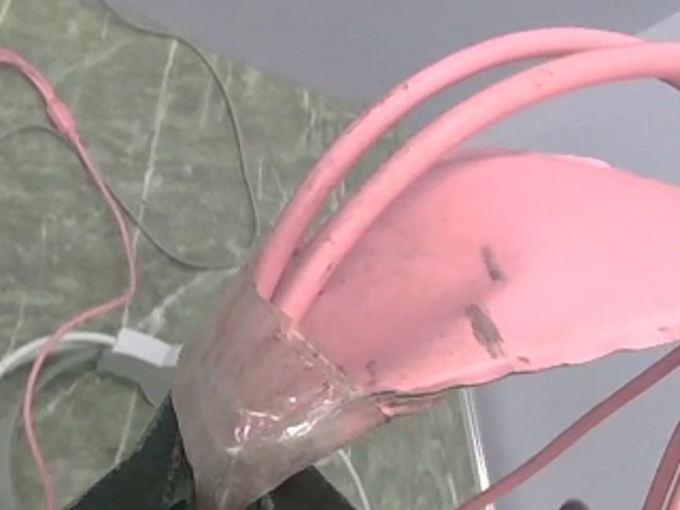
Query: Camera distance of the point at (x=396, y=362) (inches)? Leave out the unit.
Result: 3.9
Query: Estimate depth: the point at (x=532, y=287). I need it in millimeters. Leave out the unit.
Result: 106
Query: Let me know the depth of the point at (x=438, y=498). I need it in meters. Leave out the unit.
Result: 0.794
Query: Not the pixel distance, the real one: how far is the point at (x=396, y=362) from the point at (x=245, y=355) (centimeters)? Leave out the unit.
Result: 1.9
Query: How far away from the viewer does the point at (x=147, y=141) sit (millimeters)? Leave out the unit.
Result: 690
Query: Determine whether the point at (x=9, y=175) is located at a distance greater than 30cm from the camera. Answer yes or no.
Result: Yes.
